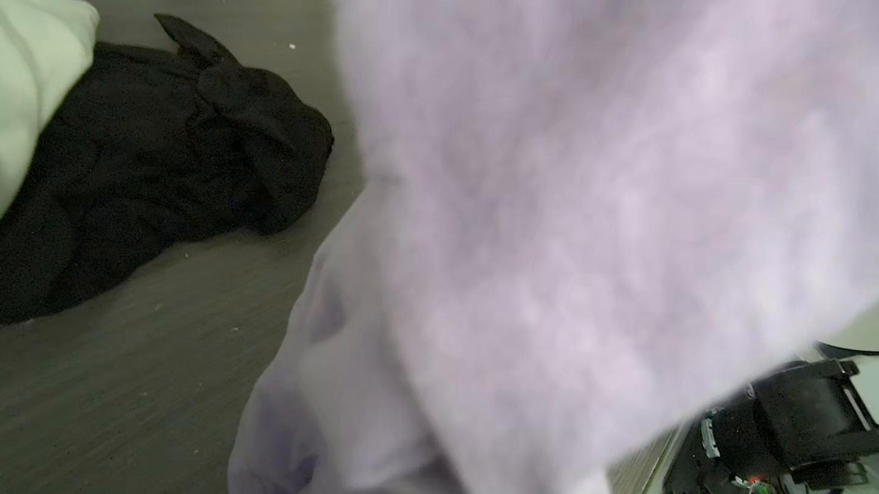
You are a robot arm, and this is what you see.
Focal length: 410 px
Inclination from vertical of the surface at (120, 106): 74 deg
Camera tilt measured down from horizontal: 51 deg
